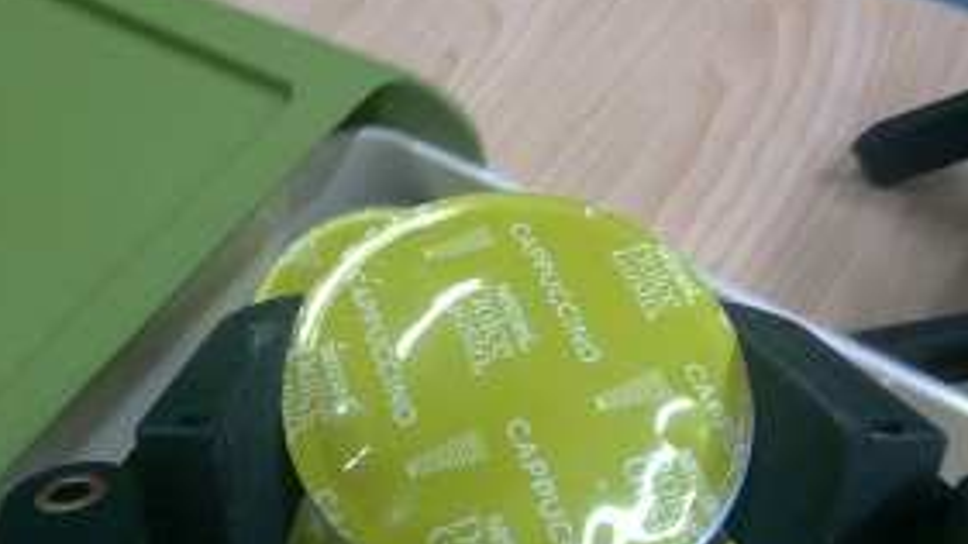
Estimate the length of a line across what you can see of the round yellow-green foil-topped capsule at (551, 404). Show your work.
Actual size ~ 5.6 cm
Edge pixels: (284, 404), (749, 404)
Size in pixels = 749 - 284 = 465 px
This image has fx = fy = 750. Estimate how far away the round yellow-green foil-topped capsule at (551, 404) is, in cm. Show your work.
Distance = focal length * actual size / size in pixels = 750 * 5.6 / 465 = 9.0 cm
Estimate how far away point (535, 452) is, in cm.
8.5
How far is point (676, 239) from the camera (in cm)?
26.2
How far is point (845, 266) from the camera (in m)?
0.253
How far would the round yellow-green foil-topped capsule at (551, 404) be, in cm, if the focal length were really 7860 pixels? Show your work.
Distance = focal length * actual size / size in pixels = 7860 * 5.6 / 465 = 94.7 cm
